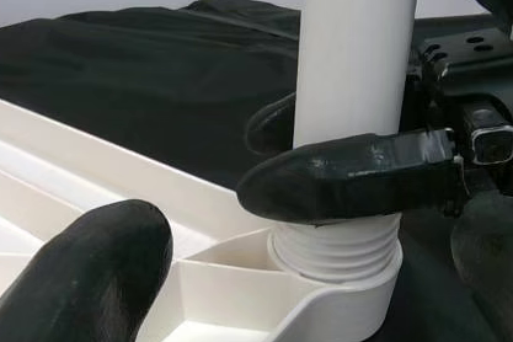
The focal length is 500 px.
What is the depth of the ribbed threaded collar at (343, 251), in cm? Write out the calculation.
Actual span ≈ 5.0 cm
Endpoints: (270, 256), (400, 248)
Span in pixels = sqrt((400 - 270)^2 + (256 - 248)^2) = 130 px
Distance from the camera = focal length * actual span / span in pixels = 500 * 5.0 / 130 = 19.2 cm
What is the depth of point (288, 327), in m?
0.17
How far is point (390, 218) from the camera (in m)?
0.18
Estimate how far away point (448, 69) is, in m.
0.15
